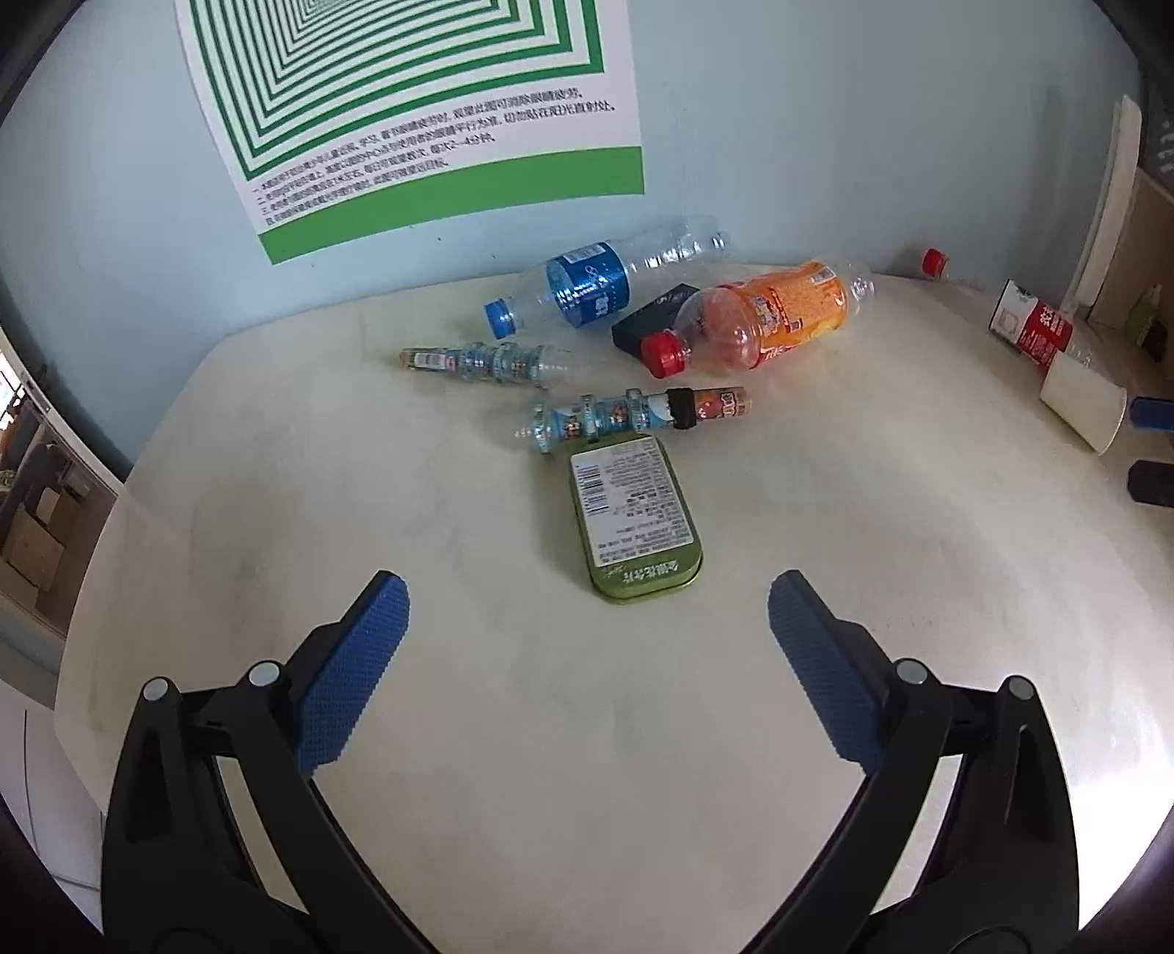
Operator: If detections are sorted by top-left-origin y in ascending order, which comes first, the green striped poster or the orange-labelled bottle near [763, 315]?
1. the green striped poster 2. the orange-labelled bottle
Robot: 1
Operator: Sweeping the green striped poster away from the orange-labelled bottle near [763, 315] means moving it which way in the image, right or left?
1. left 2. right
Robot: 1
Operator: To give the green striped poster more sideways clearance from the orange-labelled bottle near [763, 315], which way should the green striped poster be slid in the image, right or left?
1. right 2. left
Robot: 2
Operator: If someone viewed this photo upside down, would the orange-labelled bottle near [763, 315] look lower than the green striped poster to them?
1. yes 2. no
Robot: 2
